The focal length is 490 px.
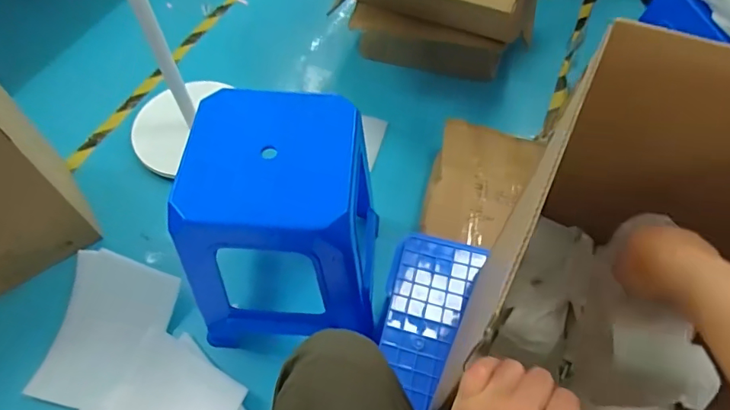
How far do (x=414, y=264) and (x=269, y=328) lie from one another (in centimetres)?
38.2

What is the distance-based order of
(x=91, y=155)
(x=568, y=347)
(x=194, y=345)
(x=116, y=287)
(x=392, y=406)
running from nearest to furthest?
1. (x=392, y=406)
2. (x=568, y=347)
3. (x=194, y=345)
4. (x=116, y=287)
5. (x=91, y=155)

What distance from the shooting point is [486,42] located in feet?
4.299

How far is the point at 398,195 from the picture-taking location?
1423 millimetres

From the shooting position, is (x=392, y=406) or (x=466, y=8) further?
(x=466, y=8)

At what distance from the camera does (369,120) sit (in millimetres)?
1447

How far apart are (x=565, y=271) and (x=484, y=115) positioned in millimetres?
891

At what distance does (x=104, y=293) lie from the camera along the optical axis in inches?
45.54

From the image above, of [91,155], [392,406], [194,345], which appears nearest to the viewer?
[392,406]

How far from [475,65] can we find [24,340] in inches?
52.40

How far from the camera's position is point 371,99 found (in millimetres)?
1499

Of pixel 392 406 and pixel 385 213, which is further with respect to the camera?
pixel 385 213

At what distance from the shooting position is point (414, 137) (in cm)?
140.0

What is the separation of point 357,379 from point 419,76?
1.170 m

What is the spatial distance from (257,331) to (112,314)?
39.8 centimetres

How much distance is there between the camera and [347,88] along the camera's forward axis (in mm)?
1538

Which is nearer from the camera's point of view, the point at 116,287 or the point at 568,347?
the point at 568,347

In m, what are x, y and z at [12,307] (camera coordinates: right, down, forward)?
(-0.805, 0.234, 1.108)

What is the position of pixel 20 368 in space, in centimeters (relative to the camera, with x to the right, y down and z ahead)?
(-75.6, 35.9, 106.5)

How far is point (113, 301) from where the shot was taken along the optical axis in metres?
1.168

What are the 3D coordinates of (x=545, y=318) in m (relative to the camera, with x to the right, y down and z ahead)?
(0.217, 0.135, 0.580)

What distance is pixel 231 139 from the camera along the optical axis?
841 millimetres

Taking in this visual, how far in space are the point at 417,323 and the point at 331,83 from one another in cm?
96.2
